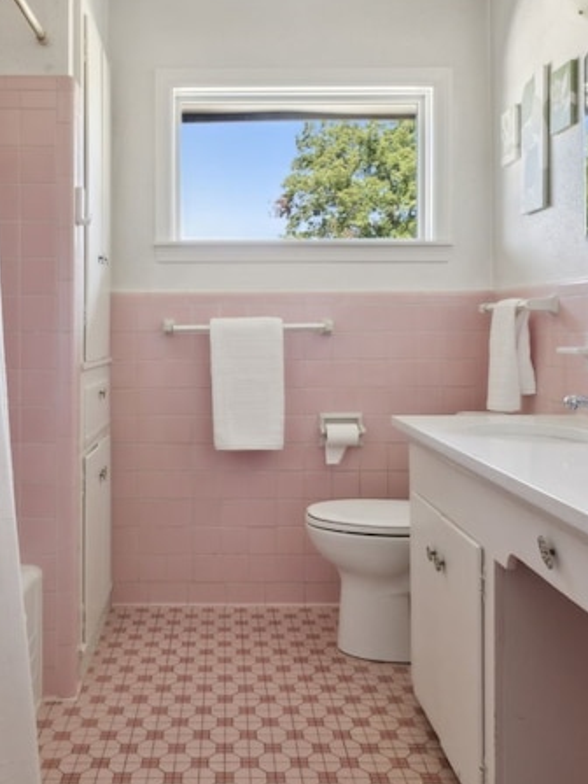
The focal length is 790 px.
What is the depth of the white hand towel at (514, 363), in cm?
247.9
